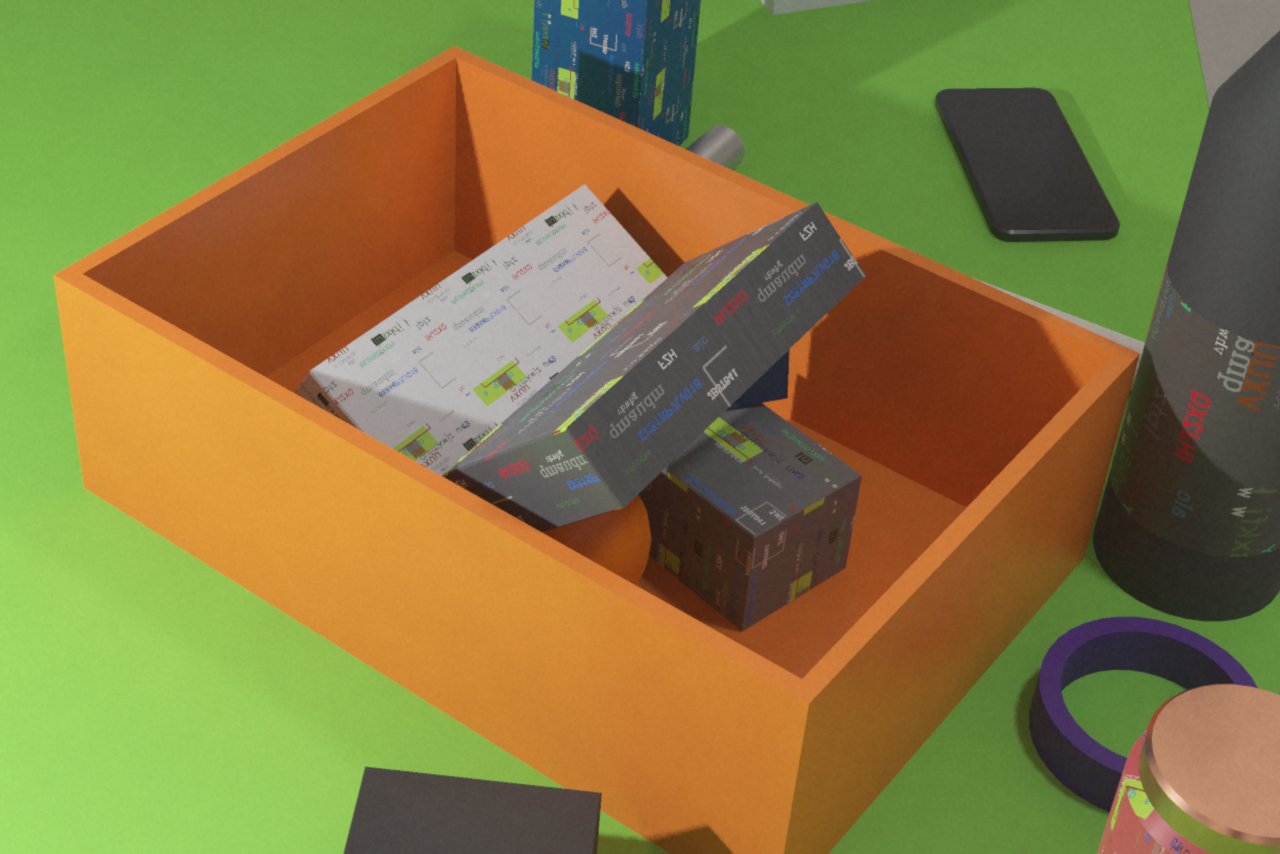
### How much farther into the scene does the phone at (1025, 165) lie than the box at (752, 514)?
It's 32.2 cm deeper.

### Can you see whether pixel (635, 56) or pixel (192, 493) is farther from the camera?
It's pixel (635, 56).

### Can you measure the box at (752, 514) to the phone at (1025, 165)?
The distance is about 41.2 cm.

### farther from camera: pixel (470, 185) or pixel (1107, 660)?
Pixel (470, 185) is deeper.

### farther from camera: pixel (176, 358) or pixel (791, 75)?
Probably pixel (791, 75).

### Looking at this photo, what's the depth of pixel (835, 138)?
Close to 123.4 cm.

### Give an estimate of the distance between pixel (470, 185) and pixel (192, 493).
They're about 25.8 cm apart.

